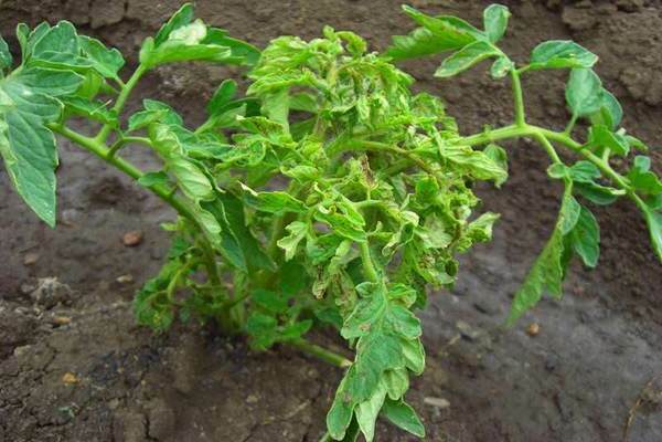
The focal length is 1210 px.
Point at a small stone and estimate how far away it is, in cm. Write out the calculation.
Pixel: (51, 293)
Edge pixels: (30, 294), (72, 293)
Size in pixels = √((72 - 30)² + (294 - 293)²) = 42 px
True size ≈ 2.8 cm
Distance from the camera = focal length × true size / size in pixels = 1210 × 2.8 / 42 = 80.7 cm
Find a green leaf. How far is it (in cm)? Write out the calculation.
Pixel: (547, 261)
Edge pixels: (511, 324), (570, 181)
Size in pixels = √((570 - 511)² + (324 - 181)²) = 155 px
True size ≈ 8.9 cm
Distance from the camera = focal length × true size / size in pixels = 1210 × 8.9 / 155 = 69.5 cm
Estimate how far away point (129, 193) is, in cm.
91.7
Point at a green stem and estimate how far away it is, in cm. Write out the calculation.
Pixel: (550, 137)
Edge pixels: (463, 137), (627, 181)
Size in pixels = √((627 - 463)² + (181 - 137)²) = 170 px
True size ≈ 9.5 cm
Distance from the camera = focal length × true size / size in pixels = 1210 × 9.5 / 170 = 67.6 cm
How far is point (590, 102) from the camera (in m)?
0.725
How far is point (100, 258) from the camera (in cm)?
86.0
